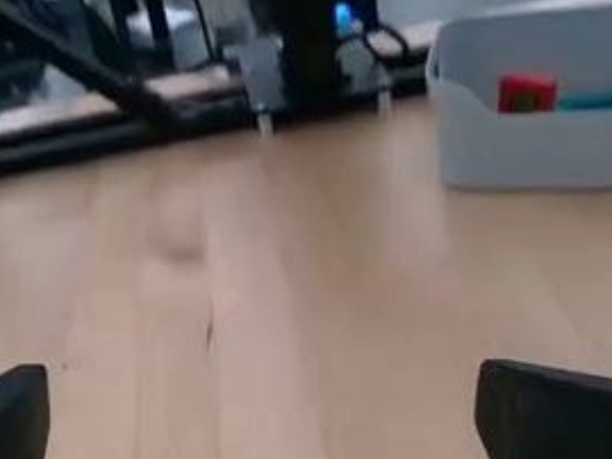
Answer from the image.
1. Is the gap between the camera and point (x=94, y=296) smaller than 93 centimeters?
yep
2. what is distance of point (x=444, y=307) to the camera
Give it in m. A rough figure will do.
about 0.43 meters
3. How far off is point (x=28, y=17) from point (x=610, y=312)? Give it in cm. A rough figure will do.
about 50 centimeters
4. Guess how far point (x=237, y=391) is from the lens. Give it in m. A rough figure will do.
about 0.39 meters
